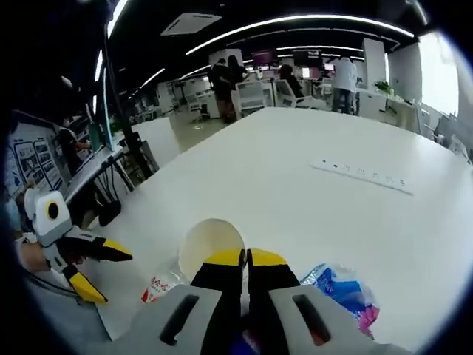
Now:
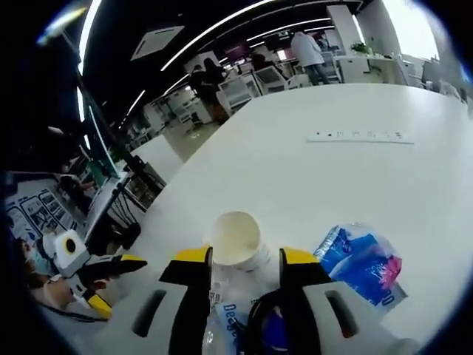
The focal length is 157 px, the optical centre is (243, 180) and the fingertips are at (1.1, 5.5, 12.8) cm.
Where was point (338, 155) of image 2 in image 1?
[338, 189]
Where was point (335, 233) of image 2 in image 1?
[320, 270]
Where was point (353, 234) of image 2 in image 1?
[338, 277]
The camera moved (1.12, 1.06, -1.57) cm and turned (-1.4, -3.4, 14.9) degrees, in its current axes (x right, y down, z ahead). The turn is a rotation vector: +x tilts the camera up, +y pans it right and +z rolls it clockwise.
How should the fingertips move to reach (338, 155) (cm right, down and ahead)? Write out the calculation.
Same point in image 1: (338, 189)
Lens distortion: large, but it has little effect on this depth
Without the rotation = (338, 189) rotated by (1.4, 3.4, -14.9) degrees = (350, 159)
Parallax in x = 350 − 338 = 12 px
Pixels from centre = 350 − 243 = 107 px
Depth = (focal length × move right − pixels from centre × move ahead) ÷ parallax = (157 × 1.12 − 107 × (-1.57)) ÷ 12 = (175.84 − (-167.99)) ÷ 12 = 343.83 ÷ 12 = 28.7 cm
Right of the camera ≈ 20.1 cm
Down from the camera ≈ -5.3 cm
Offset = (right, down, depth) − fingertips = (20.1, -5.3, 28.7) − (1.1, 5.5, 12.8) = (19.0, -10.8, 15.9) cm
Between the fingers? no
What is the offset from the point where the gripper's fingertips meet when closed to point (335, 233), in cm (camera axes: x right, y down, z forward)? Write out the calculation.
Same point in image 1: (320, 270)
Lens distortion: too large to triangulate
Estimated depth ≈ 15.8 cm
Right of the camera ≈ 11.0 cm
Down from the camera ≈ 6.4 cm
Offset = (right, down, depth) − fingertips = (11.0, 6.4, 15.8) − (1.1, 5.5, 12.8) = (9.9, 0.9, 3.0) cm
Between the fingers? no
